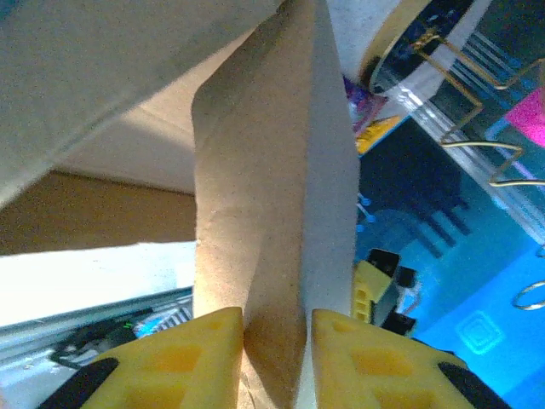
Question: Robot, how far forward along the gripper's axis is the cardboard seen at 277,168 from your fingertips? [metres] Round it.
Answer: Approximately 0.03 m.

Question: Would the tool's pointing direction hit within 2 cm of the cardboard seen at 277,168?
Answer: no

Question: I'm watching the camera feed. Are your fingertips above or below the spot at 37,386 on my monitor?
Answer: Above.

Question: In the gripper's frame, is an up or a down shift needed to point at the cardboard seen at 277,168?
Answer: Up.

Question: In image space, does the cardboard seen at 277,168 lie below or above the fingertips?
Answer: Above.

